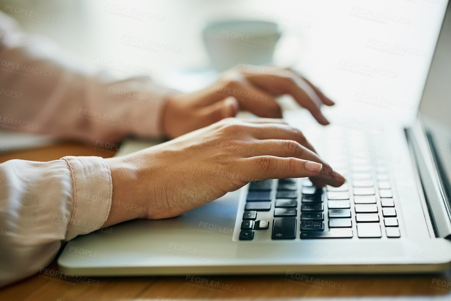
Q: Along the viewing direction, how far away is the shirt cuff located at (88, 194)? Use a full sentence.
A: In this image, the depth of the shirt cuff located at (88, 194) is roughly 14.0 inches.
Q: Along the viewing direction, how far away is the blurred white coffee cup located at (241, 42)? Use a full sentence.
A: In this image, the depth of the blurred white coffee cup located at (241, 42) is roughly 23.3 inches.
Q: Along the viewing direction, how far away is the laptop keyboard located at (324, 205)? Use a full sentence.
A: In this image, the depth of the laptop keyboard located at (324, 205) is roughly 14.8 inches.
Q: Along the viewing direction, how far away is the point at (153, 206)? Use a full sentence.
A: In this image, the depth of the point at (153, 206) is roughly 14.8 inches.
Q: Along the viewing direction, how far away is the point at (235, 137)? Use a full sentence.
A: In this image, the depth of the point at (235, 137) is roughly 16.0 inches.
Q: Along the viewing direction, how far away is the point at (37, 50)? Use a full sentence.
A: In this image, the depth of the point at (37, 50) is roughly 21.4 inches.
